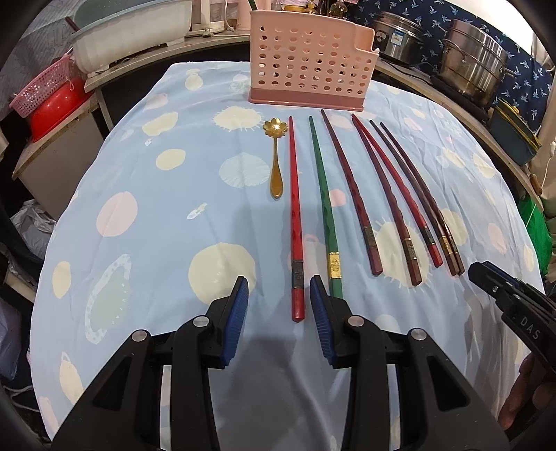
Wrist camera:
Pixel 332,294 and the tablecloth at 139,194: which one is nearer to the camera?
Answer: Pixel 332,294.
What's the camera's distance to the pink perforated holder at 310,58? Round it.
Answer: Approximately 0.22 metres.
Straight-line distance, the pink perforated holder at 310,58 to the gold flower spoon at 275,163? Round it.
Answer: Approximately 0.17 metres.
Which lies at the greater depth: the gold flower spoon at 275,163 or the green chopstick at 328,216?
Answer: The gold flower spoon.
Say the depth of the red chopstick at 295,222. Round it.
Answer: Approximately 0.16 metres.
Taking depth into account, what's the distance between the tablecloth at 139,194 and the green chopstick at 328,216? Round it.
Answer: Approximately 0.17 metres.
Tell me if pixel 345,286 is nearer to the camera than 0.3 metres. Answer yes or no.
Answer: Yes.
